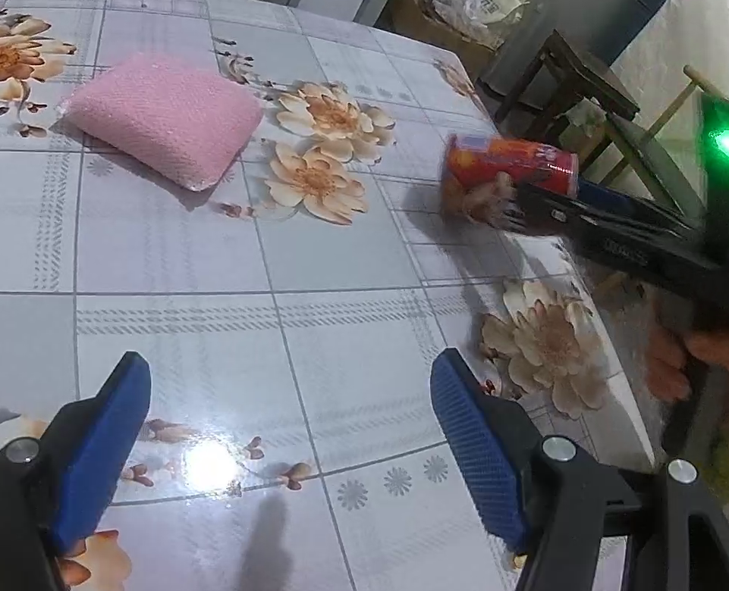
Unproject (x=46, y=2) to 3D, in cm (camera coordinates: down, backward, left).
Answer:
(-25.5, -27.7, 27.3)

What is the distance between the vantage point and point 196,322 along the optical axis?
209mm

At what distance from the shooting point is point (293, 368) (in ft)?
0.726

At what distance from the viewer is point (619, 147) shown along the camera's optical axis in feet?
3.690

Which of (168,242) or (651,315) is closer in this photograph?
(168,242)

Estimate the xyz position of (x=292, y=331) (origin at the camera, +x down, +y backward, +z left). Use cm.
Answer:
(1.8, -23.2, 3.6)

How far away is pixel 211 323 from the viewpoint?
0.697 ft

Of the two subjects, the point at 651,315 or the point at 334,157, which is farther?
the point at 334,157

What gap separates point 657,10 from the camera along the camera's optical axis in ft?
4.573

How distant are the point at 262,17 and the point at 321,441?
40.2cm

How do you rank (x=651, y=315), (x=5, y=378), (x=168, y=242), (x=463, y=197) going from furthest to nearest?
(x=463, y=197), (x=651, y=315), (x=168, y=242), (x=5, y=378)

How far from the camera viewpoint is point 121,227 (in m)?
0.214

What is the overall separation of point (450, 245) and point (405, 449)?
15.7cm

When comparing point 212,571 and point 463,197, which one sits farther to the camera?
point 463,197

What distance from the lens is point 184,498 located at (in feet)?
0.542

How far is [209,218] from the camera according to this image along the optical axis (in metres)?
0.243

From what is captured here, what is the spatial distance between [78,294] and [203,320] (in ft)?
0.201

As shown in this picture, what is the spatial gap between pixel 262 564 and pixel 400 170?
285mm

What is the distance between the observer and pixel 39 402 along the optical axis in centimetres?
15.3

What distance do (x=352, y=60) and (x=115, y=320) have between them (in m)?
0.355

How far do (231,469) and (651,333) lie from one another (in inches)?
9.75

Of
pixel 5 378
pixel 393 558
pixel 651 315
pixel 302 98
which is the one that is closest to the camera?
pixel 5 378

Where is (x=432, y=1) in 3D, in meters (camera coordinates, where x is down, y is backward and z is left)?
(-0.943, -1.293, -0.255)
